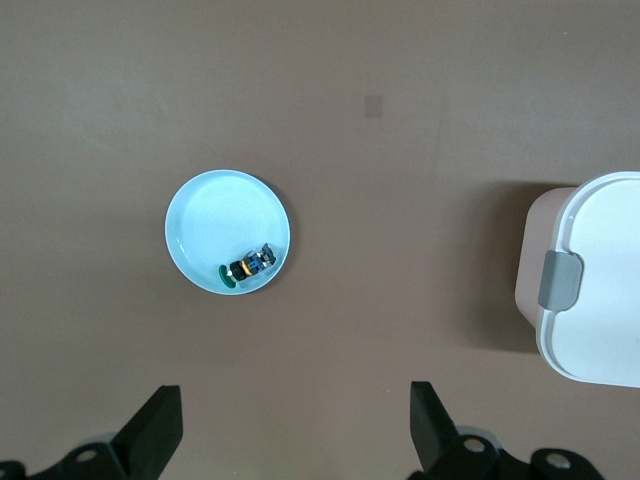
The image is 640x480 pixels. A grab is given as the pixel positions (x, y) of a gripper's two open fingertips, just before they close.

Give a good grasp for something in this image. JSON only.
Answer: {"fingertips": [[239, 250], [263, 291]]}

